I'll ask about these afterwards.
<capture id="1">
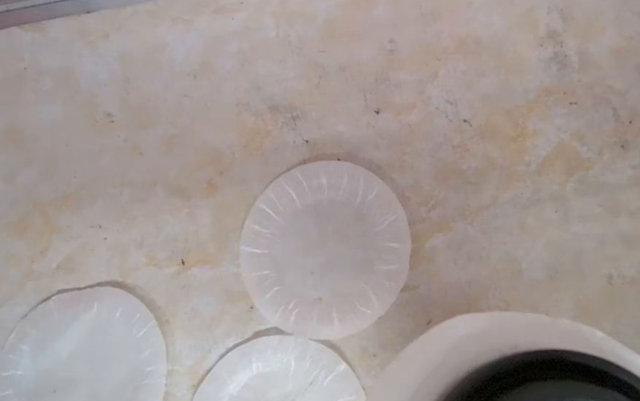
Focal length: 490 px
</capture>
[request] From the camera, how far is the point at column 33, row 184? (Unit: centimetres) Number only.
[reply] 40.0
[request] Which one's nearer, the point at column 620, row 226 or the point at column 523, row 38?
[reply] point at column 620, row 226
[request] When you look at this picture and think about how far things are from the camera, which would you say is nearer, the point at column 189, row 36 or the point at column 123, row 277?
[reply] point at column 123, row 277
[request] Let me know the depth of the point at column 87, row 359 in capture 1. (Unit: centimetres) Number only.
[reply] 34.5
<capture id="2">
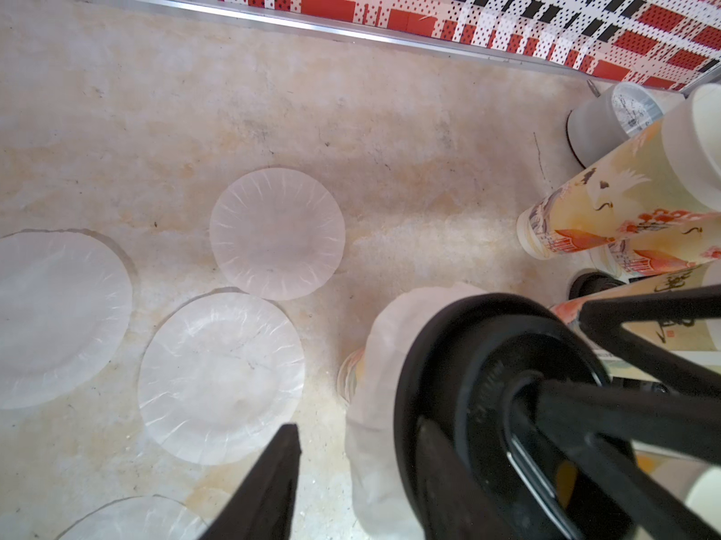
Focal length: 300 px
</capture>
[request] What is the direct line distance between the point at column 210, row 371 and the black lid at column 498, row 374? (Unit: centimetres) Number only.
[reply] 21.8
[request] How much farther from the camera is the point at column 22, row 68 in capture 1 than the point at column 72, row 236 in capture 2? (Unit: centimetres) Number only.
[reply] 20.6
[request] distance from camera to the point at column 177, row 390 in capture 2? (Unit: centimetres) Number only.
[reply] 22.9
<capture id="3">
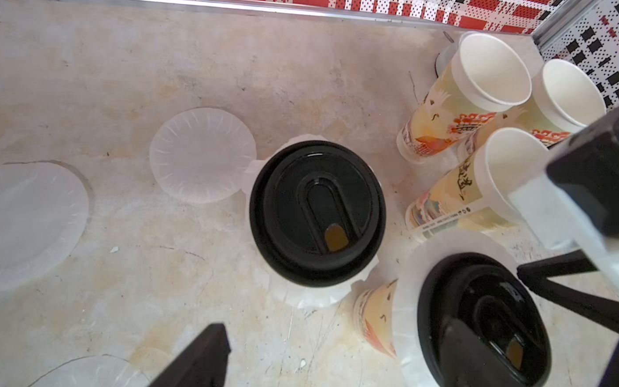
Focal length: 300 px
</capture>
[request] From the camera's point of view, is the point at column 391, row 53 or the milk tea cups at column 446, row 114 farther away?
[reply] point at column 391, row 53
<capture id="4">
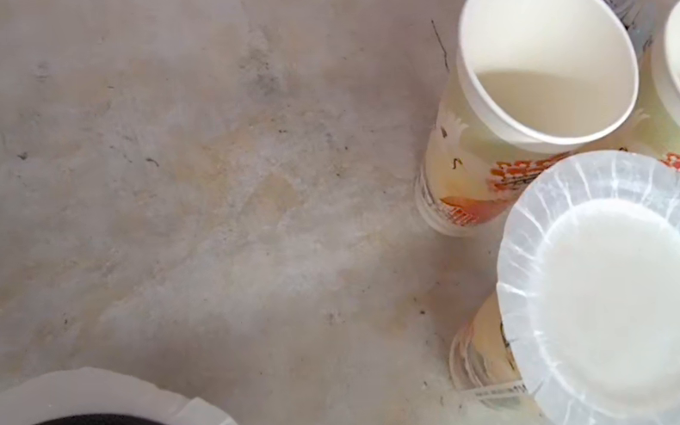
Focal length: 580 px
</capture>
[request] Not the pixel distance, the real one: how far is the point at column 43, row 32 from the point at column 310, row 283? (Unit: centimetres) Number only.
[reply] 22.6
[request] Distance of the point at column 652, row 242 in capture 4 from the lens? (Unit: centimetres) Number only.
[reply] 22.7
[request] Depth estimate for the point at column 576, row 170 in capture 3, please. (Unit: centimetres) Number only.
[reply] 8.8
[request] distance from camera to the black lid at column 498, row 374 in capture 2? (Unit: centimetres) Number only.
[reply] 10.0
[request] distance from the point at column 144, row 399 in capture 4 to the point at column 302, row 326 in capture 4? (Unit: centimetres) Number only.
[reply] 18.4
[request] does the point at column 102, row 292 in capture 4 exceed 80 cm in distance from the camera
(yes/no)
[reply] No
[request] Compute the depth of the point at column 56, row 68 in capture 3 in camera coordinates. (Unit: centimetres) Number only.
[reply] 37.1
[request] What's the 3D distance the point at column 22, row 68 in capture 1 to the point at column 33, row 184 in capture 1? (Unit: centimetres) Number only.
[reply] 9.7
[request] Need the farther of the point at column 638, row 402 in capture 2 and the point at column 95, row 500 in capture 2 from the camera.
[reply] point at column 95, row 500 in capture 2
